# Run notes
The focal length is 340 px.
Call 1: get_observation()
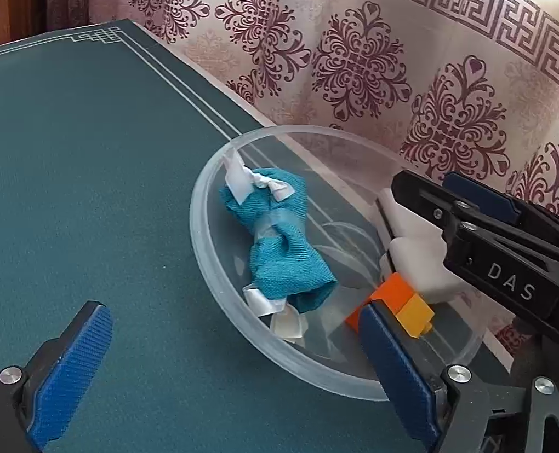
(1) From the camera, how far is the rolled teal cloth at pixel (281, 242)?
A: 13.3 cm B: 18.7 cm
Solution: B
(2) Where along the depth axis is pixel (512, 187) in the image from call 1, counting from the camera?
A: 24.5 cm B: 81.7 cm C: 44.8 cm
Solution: A
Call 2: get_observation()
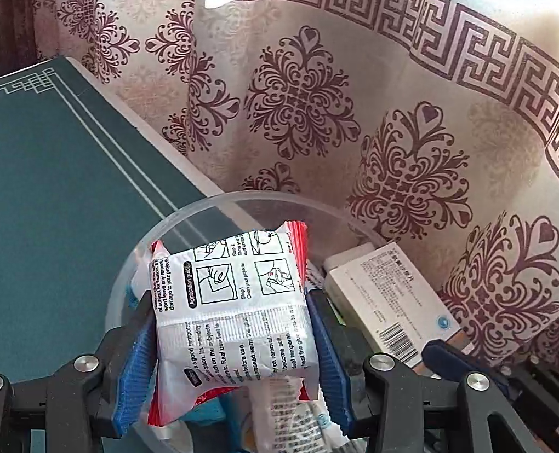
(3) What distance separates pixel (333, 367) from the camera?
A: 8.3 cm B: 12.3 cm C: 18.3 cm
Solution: A
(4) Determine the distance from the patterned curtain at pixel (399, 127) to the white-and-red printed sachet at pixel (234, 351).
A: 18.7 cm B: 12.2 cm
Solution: A
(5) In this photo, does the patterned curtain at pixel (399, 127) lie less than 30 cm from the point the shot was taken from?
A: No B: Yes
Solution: B
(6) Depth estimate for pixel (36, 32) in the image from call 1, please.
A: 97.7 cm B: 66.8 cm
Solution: B
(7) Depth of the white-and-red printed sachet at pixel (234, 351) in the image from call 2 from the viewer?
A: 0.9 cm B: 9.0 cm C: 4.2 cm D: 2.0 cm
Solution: B
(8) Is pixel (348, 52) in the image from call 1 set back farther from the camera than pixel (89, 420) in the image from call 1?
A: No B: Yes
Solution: B
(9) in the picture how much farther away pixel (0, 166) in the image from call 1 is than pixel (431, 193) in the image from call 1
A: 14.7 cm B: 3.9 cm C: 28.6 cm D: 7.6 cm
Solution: B
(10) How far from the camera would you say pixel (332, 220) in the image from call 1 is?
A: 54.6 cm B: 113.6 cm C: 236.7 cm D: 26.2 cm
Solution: D
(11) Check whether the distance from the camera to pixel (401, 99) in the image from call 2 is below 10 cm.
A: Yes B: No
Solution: B
